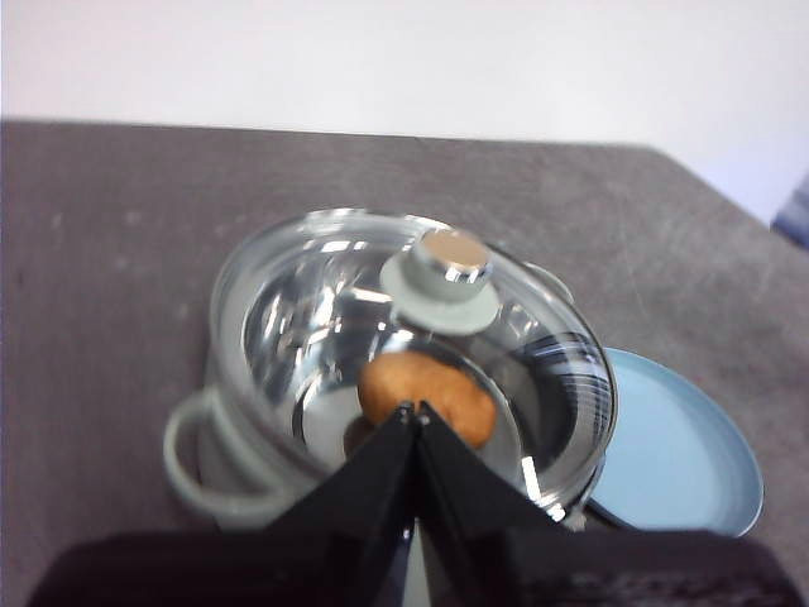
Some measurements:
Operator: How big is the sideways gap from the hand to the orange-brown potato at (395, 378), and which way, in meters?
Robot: Maybe 0.012 meters left.
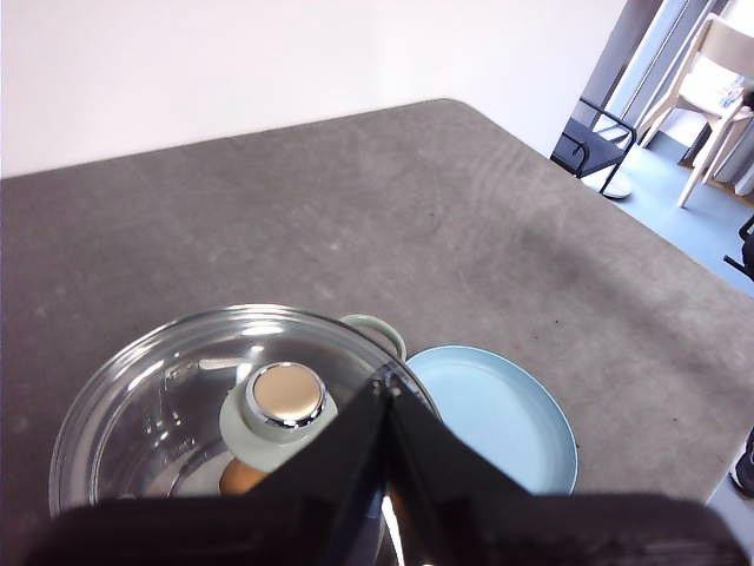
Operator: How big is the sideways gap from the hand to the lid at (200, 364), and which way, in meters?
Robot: Maybe 0.140 meters left.
